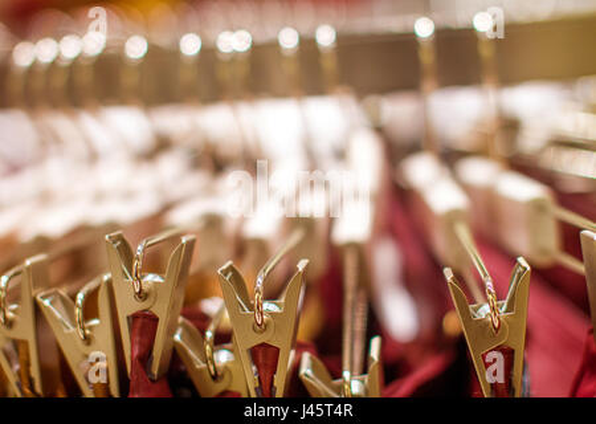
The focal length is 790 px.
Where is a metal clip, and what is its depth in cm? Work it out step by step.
Position in the image: (150, 292)
Edges: (146, 239), (155, 379)
Apparent size = √((155 − 146)² + (379 − 239)²) = 140 px
True size ≈ 4.9 cm
Depth = focal length × true size ÷ apparent size = 790 × 4.9 ÷ 140 = 27.7 cm
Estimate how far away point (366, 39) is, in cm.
37.3
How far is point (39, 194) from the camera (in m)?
0.402
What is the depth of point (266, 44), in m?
0.380
